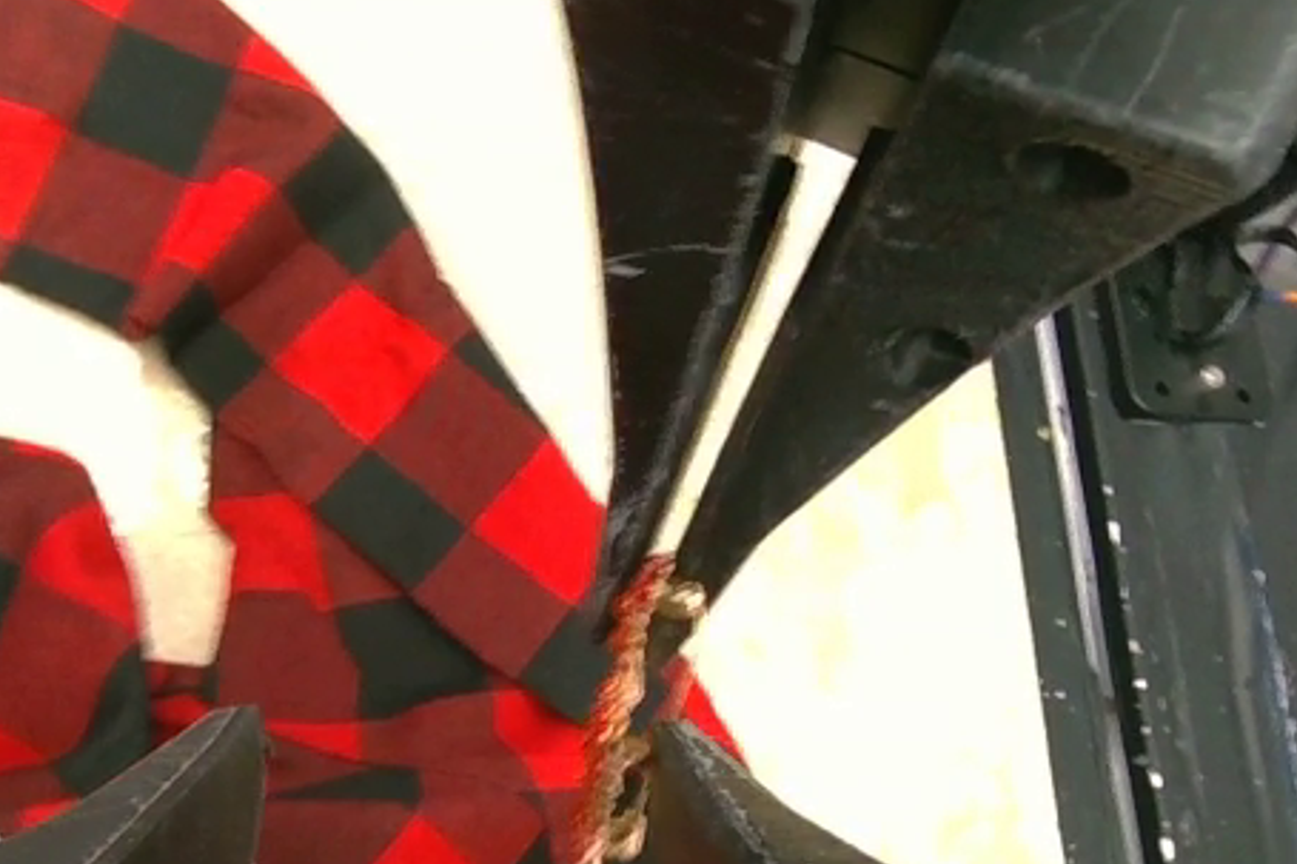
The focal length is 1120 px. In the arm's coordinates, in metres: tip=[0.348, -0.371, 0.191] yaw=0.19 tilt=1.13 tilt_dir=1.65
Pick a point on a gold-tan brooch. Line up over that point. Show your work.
Gold-tan brooch: pixel (619, 717)
Where the gripper would land: (360, 793)
Offset right in the picture ≈ 0.020 m
Offset up in the picture ≈ 0.002 m
Picture right, in the arm's axes = (cos(yaw), sin(yaw)) = (cos(0.19), sin(0.19)) = (0.982, 0.189)
Picture up, in the arm's axes = (-sin(yaw), cos(yaw)) = (-0.189, 0.982)
Move = offset right × picture right + offset up × picture up = 0.020 × (0.982, 0.189) + 0.002 × (-0.189, 0.982) = (0.019, 0.006) m
Goal = tip + move = (0.348, -0.371) + (0.019, 0.006) = (0.367, -0.365) m
Distance to move = √(0.019² + 0.006²) = 0.01992 m
Lined up already (within 0.02 m)? 0.01992 < 0.02, so yes
